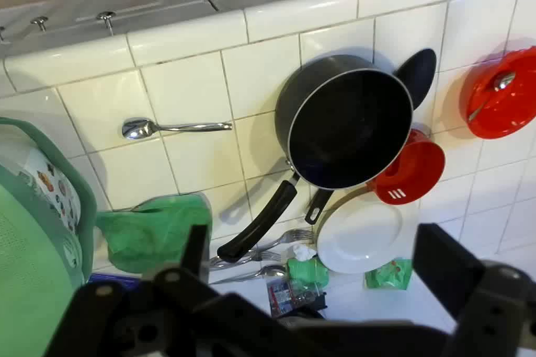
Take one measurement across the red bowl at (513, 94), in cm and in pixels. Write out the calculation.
True size ~ 13.0 cm
Edge pixels: (488, 56), (530, 121)
Size in pixels = sqrt((530 - 488)**2 + (121 - 56)**2) = 77 px
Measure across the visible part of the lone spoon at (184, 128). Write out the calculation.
True size ~ 16.1 cm
Edge pixels: (121, 128), (231, 128)
Size in pixels = 231 - 121 = 110 px
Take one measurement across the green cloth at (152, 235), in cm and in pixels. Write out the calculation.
True size ~ 18.2 cm
Edge pixels: (108, 248), (212, 220)
Size in pixels = sqrt((212 - 108)**2 + (248 - 220)**2) = 108 px
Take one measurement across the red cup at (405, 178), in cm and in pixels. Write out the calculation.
True size ~ 12.1 cm
Edge pixels: (386, 203), (434, 143)
Size in pixels = sqrt((434 - 386)**2 + (203 - 143)**2) = 77 px
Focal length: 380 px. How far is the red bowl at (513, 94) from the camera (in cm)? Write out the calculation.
Depth = focal length * true size / size in pixels = 380 * 13.0 / 77 = 64.2 cm
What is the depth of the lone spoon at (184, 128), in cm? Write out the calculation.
Depth = focal length * true size / size in pixels = 380 * 16.1 / 110 = 55.6 cm
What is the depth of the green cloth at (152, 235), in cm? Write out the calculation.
Depth = focal length * true size / size in pixels = 380 * 18.2 / 108 = 64.0 cm
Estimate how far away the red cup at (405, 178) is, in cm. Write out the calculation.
Depth = focal length * true size / size in pixels = 380 * 12.1 / 77 = 59.7 cm
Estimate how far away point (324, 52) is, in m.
0.55
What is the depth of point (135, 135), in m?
0.55
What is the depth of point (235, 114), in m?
0.58
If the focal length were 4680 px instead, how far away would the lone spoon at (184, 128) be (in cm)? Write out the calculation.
Depth = focal length * true size / size in pixels = 4680 * 16.1 / 110 = 685.0 cm
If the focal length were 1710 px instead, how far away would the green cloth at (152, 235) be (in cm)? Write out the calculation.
Depth = focal length * true size / size in pixels = 1710 * 18.2 / 108 = 288.2 cm
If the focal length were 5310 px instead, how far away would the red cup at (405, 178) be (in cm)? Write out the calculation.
Depth = focal length * true size / size in pixels = 5310 * 12.1 / 77 = 834.4 cm
